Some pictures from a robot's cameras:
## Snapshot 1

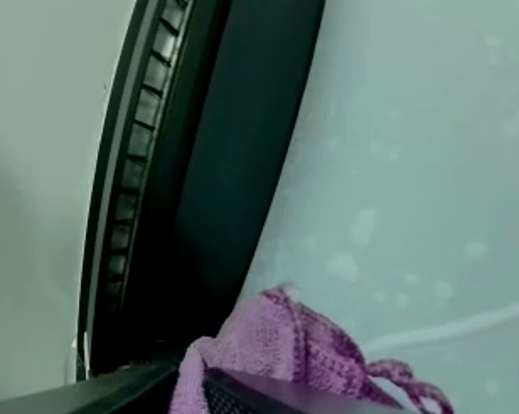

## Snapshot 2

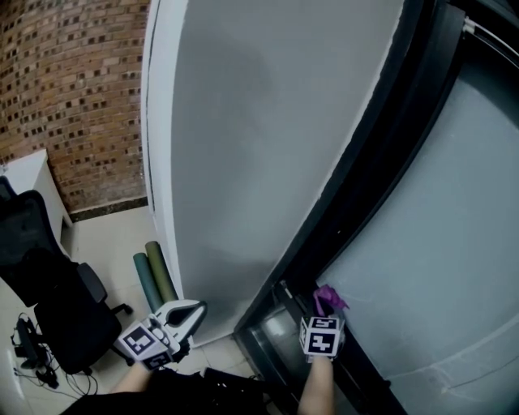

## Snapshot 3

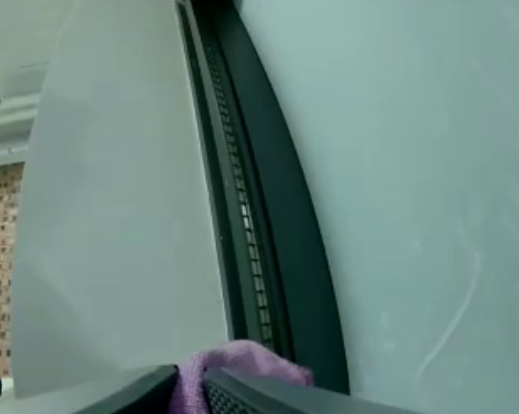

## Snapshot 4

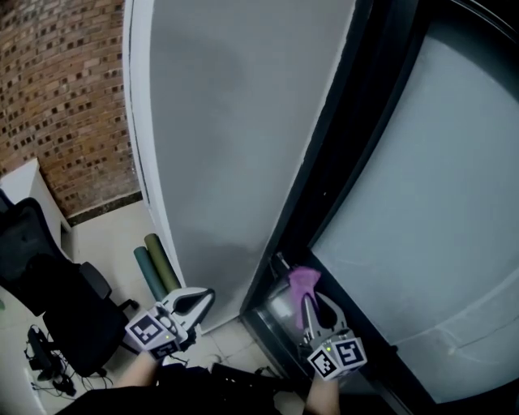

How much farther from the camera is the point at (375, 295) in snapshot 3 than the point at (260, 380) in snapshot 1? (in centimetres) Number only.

11.3

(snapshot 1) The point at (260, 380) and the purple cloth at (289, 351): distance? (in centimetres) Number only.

1.8

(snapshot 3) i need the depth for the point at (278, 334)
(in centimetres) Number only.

23.3

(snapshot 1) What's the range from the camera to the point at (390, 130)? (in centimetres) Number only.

9.8

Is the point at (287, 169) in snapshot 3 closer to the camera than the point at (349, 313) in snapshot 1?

No.

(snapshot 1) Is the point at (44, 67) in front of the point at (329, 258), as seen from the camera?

No.

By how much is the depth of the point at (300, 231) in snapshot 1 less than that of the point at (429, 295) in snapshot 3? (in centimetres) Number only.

3.4

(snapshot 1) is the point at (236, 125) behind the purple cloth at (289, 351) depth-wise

Yes.

